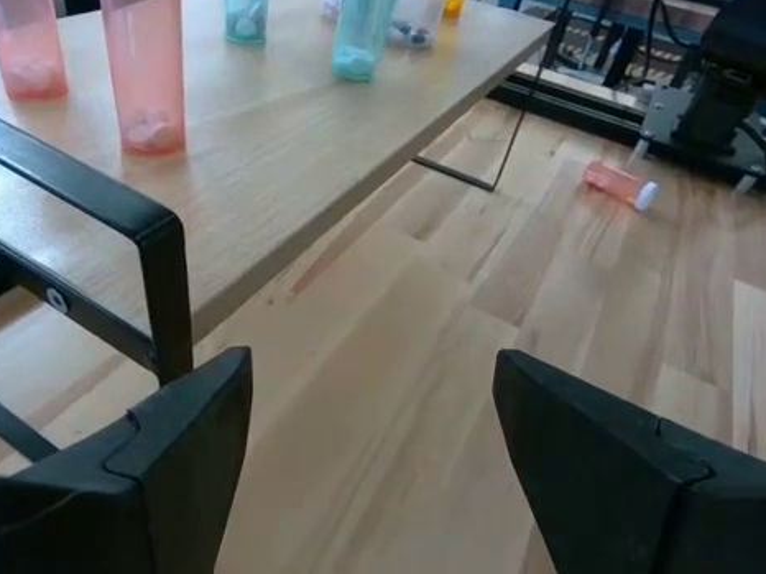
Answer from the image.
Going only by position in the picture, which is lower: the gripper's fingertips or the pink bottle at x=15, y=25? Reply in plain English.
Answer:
The gripper's fingertips are lower in the picture.
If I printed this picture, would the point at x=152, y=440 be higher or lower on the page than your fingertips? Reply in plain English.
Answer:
In the picture, the point at x=152, y=440 appears lower than the fingertips.
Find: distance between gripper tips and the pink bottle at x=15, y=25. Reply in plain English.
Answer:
Around 185 millimetres, I'd say.
